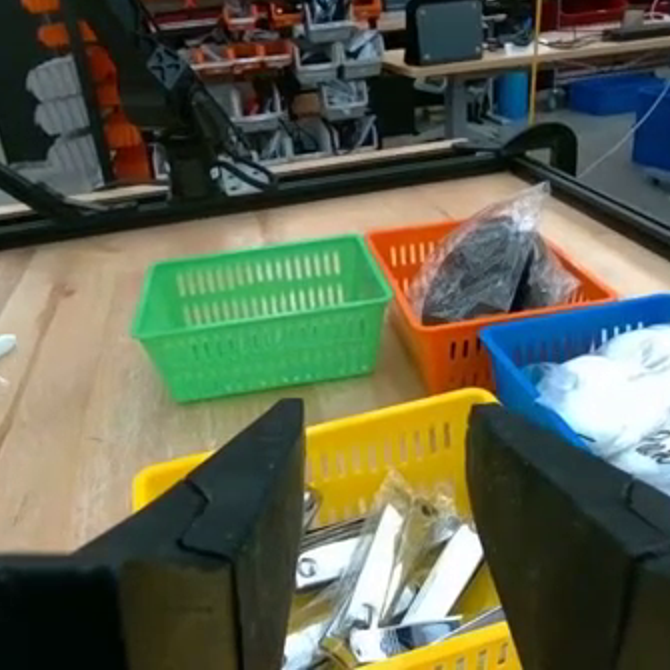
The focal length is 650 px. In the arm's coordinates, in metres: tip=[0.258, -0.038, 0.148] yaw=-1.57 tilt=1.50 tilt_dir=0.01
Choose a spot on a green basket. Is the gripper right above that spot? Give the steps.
Green basket: pixel (305, 321)
Going straight down, the gripper lands: below the picture
Gap right in the picture ≈ -0.028 m
Gap up in the picture ≈ 0.252 m
Picture right, in the arm's axes = (cos(yaw), sin(yaw)) = (cos(-1.57), sin(-1.57)) = (0.001, -1.000)
Picture up, in the arm's axes = (-sin(yaw), cos(yaw)) = (1.000, 0.001)
Move = gap right * picture right + gap up * picture up = -0.028 * (0.001, -1.000) + 0.252 * (1.000, 0.001) = (0.252, 0.028) m
Goal = tip + move = (0.258, -0.038) + (0.252, 0.028) = (0.510, -0.010) m
Length of the move = sqrt(0.252^2 + 0.028^2) = 0.254 m
Lined up (within 0.02 m)? 0.254 >= 0.02, so no
